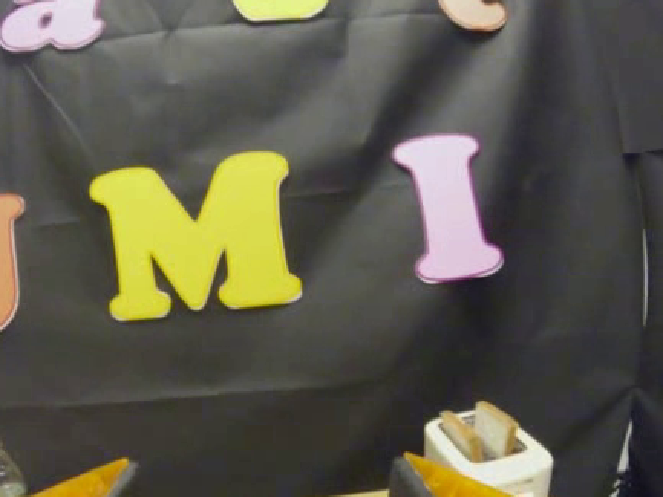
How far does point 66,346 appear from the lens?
0.78 metres

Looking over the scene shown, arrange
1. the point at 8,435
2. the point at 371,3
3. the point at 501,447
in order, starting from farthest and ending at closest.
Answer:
the point at 371,3 > the point at 8,435 > the point at 501,447

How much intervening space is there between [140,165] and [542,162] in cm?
78.3

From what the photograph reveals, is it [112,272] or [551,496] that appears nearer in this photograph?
[112,272]

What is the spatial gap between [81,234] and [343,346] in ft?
1.71

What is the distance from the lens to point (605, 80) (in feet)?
3.10

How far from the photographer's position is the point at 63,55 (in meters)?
0.79

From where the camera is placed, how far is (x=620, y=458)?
0.95 metres

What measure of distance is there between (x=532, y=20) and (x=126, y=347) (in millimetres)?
1149

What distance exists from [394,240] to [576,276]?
1.318ft

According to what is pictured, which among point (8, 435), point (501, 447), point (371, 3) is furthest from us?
point (371, 3)

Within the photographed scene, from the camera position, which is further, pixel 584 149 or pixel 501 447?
pixel 584 149

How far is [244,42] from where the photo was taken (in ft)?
2.83

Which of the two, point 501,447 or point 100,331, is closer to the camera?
point 501,447

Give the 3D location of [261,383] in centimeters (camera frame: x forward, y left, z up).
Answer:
(84.5, 12.1, -27.2)

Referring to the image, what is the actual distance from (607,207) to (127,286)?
96.9cm

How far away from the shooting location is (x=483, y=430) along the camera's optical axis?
647 millimetres

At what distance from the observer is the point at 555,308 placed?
92.9 cm

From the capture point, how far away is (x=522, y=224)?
0.93m

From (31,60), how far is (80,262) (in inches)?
18.94

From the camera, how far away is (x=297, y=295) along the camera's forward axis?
2.838 feet

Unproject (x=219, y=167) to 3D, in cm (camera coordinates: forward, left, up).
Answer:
(84.9, 19.4, 16.4)

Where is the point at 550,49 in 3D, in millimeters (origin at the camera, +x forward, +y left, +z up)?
(949, -506, 503)
